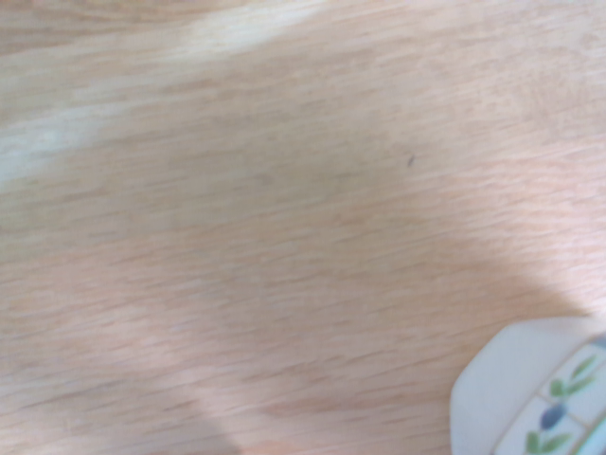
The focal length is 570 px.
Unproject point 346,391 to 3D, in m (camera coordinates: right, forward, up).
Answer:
(0.011, 0.150, -0.044)

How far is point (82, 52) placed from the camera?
0.475 feet

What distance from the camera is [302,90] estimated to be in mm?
148

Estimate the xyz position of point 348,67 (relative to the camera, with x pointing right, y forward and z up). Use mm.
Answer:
(12, 148, 40)

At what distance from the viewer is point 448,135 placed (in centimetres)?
15.0

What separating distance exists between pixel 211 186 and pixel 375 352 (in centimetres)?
6.0

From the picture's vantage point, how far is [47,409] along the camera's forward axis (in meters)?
0.146

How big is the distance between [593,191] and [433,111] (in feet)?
0.155

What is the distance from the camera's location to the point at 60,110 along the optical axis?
145 mm

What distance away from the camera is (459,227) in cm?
15.0

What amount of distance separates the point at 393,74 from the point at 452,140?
0.90 inches

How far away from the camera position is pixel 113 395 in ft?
0.481

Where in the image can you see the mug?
(535, 399)

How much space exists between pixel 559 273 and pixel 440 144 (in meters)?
0.046

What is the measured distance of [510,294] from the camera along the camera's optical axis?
0.496 ft
